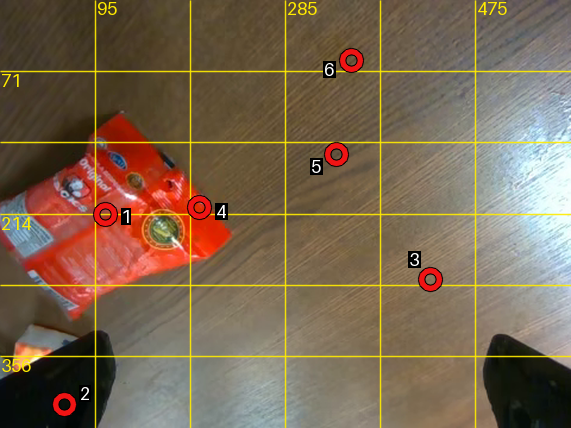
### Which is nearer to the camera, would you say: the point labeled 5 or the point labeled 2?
The point labeled 2 sits closer.

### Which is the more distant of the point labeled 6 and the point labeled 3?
The point labeled 3 is farther.

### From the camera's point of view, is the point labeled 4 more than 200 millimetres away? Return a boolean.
True

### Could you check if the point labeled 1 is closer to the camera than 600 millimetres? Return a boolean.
True

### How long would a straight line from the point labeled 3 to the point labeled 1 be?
That's roughly 235 millimetres.

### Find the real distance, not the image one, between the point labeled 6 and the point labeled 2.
It comes to 222 millimetres.

